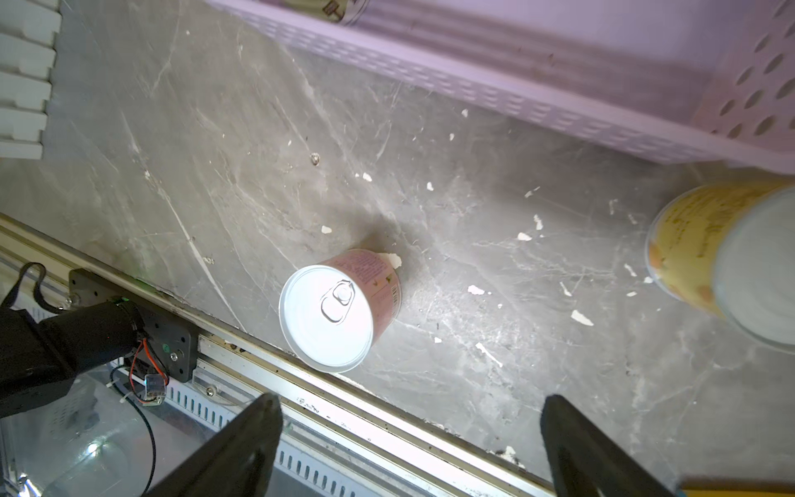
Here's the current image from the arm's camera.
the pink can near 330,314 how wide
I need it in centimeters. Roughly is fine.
7
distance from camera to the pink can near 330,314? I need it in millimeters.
201
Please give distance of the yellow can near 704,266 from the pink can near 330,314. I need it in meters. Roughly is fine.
0.21
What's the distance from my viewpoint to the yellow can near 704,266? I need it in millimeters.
139
